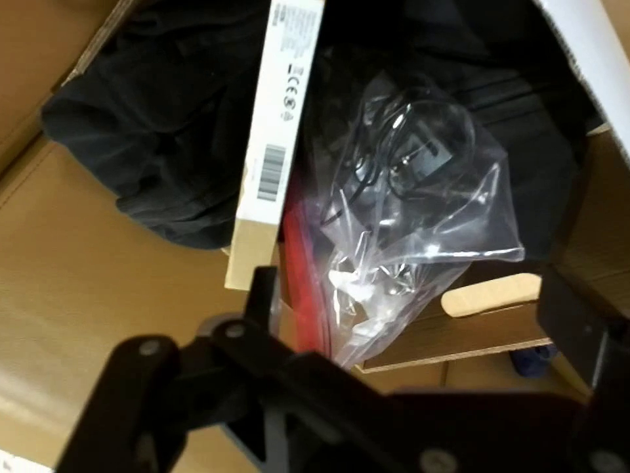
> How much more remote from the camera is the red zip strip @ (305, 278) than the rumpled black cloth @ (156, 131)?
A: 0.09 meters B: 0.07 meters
B: 0.07 meters
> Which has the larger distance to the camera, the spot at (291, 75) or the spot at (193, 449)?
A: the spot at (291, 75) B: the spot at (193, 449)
B: the spot at (193, 449)
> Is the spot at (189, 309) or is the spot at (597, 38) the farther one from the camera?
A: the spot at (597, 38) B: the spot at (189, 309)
B: the spot at (189, 309)
